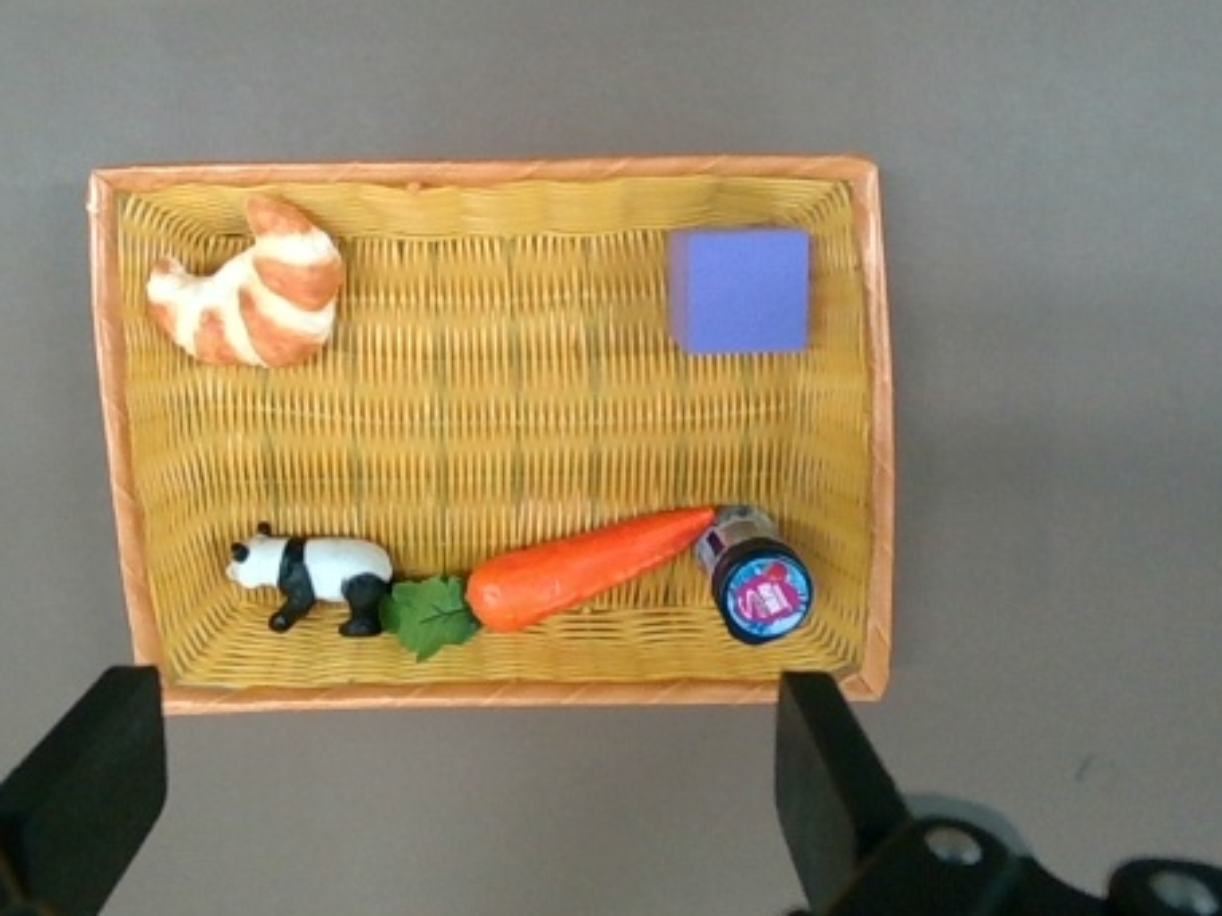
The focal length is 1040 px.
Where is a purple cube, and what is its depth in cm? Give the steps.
Location: (737, 280)
Opposite edges: (739, 229), (739, 353)
Apparent size = 353 − 229 = 124 px
Actual size ≈ 6.2 cm
Distance = focal length × actual size ÷ apparent size = 1040 × 6.2 ÷ 124 = 52.0 cm
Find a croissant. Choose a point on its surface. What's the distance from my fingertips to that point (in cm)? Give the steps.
Where the fingertips would meet: at (469, 732), depth ≈ 16.4 cm
Croissant: at (261, 312), depth ≈ 53.2 cm
Forward = object depth − fingertip depth = 53.2 − 16.4 = 36.8 cm
Right of the fingertips ≈ -12.9 cm
Down from the fingertips ≈ -7.6 cm
Total distance = √(forward² + right² + down²) = √(36.8² + (-12.9)² + (-7.6)²) = 39.7 cm
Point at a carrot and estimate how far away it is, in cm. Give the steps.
Location: (530, 584)
Opposite edges: (472, 605), (704, 527)
Apparent size = √((704 − 472)² + (605 − 527)²) = 245 px
Actual size ≈ 13.4 cm
Distance = focal length × actual size ÷ apparent size = 1040 × 13.4 ÷ 245 = 56.9 cm
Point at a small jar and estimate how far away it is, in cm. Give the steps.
Location: (761, 584)
Opposite edges: (713, 592), (792, 553)
Apparent size = √((792 − 713)² + (592 − 553)²) = 88 px
Actual size ≈ 4.4 cm
Distance = focal length × actual size ÷ apparent size = 1040 × 4.4 ÷ 88 = 52.0 cm
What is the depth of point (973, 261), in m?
0.589
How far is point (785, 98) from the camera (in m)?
0.578
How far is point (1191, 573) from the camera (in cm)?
60.9
